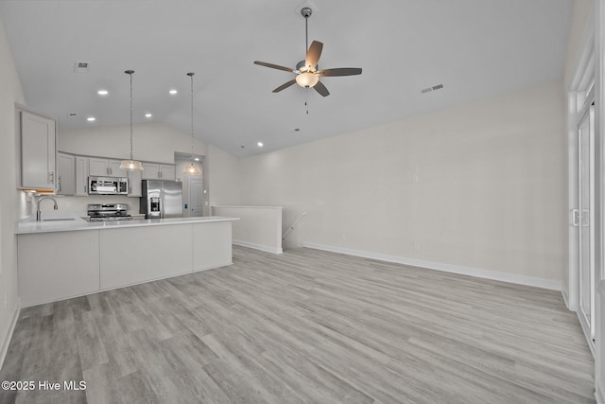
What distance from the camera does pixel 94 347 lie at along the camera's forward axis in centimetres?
224

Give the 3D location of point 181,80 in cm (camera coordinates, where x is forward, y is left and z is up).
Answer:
(481, 217, 218)

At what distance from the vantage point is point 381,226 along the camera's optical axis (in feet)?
18.6

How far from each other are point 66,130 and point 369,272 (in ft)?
25.0

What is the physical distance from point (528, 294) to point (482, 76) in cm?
305

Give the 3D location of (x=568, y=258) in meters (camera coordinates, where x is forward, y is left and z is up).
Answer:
(3.10, -3.09, -0.66)

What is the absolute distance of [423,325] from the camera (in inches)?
104

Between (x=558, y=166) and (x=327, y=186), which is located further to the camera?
(x=327, y=186)

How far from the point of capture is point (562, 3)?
264cm

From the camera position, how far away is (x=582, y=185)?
2.78m

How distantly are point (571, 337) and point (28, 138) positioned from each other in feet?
19.5

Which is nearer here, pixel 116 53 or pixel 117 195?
pixel 116 53

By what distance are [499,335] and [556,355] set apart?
1.28 feet

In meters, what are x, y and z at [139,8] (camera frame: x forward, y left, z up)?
(2.58, 1.58, 1.87)

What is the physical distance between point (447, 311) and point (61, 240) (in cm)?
467

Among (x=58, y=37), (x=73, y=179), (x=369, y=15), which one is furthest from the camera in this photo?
(x=73, y=179)

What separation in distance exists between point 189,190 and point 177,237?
529 centimetres

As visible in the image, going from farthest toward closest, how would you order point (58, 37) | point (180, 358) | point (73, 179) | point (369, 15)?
point (73, 179) > point (369, 15) > point (58, 37) > point (180, 358)

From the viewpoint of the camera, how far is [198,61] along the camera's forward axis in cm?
414

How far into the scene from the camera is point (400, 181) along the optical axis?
5332mm

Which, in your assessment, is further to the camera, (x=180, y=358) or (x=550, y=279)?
(x=550, y=279)

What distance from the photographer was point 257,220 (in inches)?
276

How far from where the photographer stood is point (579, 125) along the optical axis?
2.81m
